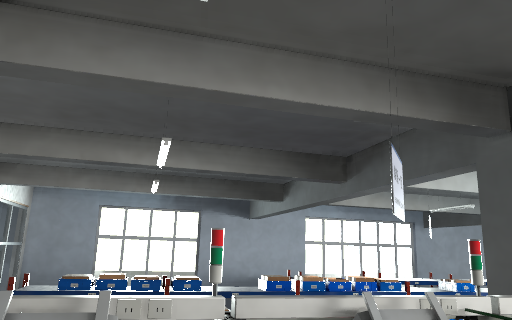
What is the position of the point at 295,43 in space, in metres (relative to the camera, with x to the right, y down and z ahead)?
(0.294, -0.868, 2.963)

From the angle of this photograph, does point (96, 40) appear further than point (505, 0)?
Yes

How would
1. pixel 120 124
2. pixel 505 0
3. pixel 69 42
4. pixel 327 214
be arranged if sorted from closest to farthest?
pixel 505 0
pixel 69 42
pixel 120 124
pixel 327 214

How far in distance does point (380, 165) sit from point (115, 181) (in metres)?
5.411

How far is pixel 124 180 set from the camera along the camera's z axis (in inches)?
326.94

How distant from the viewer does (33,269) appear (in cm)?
1014.5

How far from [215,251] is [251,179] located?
7.529 m

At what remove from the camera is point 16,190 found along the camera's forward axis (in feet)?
29.978

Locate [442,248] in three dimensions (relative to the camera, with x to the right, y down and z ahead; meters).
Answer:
(6.374, 3.025, 13.595)

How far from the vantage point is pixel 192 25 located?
9.075ft

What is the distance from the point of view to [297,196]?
834.6 cm

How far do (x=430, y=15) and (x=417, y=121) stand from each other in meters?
1.028

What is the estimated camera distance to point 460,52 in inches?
118.84

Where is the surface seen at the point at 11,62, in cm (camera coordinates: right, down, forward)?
(-153.8, -61.3, 250.1)

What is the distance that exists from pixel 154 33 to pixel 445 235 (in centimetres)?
1358.2

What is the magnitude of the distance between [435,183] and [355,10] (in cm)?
510.4

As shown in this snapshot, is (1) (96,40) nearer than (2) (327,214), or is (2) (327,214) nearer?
(1) (96,40)

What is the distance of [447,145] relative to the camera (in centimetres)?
427.4

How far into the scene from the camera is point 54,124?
5.182 metres

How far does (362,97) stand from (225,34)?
3.876 ft

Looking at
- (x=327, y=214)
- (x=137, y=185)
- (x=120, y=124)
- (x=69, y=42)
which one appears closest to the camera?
(x=69, y=42)

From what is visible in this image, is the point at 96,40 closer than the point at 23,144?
Yes

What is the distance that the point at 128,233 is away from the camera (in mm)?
34031
